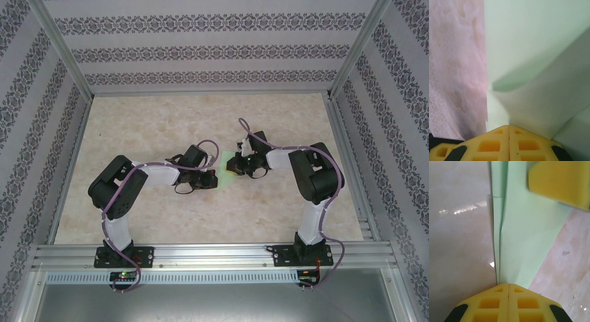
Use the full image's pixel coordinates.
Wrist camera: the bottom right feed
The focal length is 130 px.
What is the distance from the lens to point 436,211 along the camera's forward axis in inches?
2.41

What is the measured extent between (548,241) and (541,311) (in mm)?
69

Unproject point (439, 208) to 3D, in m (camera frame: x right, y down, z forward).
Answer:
(-0.033, -0.016, 0.062)

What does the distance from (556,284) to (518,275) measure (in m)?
0.061

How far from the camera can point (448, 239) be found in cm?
6.6

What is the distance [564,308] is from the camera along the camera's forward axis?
0.159m

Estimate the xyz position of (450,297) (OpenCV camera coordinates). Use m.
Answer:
(-0.032, 0.031, 0.071)

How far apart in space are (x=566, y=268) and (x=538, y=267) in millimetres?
49

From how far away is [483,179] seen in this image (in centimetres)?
7.2

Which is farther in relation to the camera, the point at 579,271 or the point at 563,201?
the point at 579,271

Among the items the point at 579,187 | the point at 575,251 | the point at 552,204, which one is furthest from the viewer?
the point at 575,251

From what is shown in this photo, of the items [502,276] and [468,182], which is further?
[502,276]

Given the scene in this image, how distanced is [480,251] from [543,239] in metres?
0.058

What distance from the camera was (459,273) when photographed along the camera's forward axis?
7.2cm

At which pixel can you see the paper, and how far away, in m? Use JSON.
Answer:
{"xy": [529, 228], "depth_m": 0.099}

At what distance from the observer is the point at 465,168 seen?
0.066 metres

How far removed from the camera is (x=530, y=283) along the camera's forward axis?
0.111 m

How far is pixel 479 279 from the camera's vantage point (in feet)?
0.264
